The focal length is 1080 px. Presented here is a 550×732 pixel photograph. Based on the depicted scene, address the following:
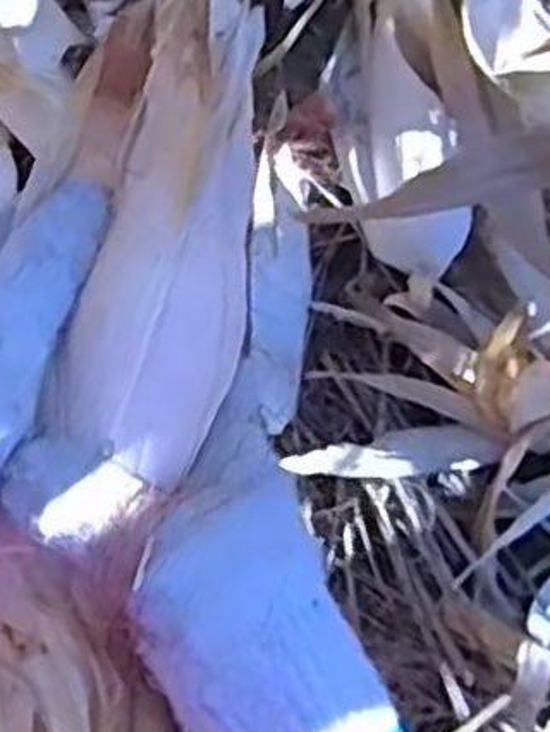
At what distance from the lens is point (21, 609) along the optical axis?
32.7 cm

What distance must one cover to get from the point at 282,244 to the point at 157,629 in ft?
1.348

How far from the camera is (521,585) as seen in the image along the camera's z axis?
0.747m

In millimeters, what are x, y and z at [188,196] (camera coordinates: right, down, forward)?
(-24, -48, 302)

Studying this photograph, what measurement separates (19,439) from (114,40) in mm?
119

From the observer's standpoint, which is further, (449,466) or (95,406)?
(449,466)

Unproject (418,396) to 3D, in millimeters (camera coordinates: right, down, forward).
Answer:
(91, 16, 732)

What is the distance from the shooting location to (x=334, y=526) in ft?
2.369

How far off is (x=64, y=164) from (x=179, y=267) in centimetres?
5.3

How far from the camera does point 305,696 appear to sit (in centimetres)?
31.4

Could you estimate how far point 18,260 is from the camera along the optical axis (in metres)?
0.312

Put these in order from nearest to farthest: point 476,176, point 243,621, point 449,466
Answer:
point 243,621 < point 476,176 < point 449,466

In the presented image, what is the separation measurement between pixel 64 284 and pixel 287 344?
0.388m

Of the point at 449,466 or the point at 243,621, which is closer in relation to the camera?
the point at 243,621

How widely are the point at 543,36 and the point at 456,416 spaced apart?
0.861 ft

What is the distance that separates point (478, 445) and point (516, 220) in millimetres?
165

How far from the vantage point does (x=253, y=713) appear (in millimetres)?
314

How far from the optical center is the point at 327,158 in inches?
28.31

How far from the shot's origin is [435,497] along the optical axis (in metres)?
0.719

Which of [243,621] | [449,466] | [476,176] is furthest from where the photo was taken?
[449,466]

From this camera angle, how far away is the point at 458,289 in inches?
28.97

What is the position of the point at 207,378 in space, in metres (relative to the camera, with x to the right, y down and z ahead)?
(-0.020, 0.003, 0.324)

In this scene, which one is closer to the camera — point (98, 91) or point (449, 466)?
point (98, 91)
